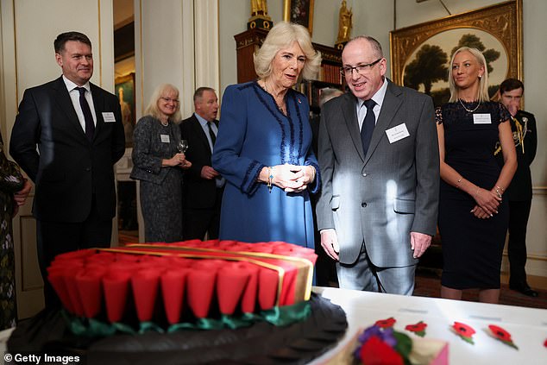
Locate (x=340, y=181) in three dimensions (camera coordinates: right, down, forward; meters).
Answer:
(0.29, 0.00, 1.95)

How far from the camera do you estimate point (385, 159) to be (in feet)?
6.08

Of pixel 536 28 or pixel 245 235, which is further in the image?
pixel 536 28

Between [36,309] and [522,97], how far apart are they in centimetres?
526

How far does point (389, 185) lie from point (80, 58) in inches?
79.3

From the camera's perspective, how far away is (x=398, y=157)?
185 centimetres

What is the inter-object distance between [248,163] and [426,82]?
4.81m

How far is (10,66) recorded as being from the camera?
345 centimetres

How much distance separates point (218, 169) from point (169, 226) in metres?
1.86

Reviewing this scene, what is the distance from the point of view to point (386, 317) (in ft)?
3.35

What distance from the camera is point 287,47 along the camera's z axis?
6.32 ft

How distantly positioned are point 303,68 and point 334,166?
18.8 inches

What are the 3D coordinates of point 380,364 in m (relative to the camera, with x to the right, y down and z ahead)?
(0.14, 0.25, 0.61)

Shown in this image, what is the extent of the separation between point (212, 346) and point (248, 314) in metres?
0.10

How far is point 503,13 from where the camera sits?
521cm

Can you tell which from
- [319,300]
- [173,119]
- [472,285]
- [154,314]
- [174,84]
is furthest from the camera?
[174,84]

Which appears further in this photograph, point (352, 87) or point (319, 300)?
point (352, 87)

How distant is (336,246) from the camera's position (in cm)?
192

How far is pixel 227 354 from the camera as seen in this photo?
687mm

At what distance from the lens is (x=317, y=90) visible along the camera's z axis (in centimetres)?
568

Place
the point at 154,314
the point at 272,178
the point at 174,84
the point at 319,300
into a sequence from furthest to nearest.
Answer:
the point at 174,84 > the point at 272,178 > the point at 319,300 > the point at 154,314

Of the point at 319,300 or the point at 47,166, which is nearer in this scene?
the point at 319,300

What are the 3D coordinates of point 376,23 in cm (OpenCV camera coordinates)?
(147, -226, 645)
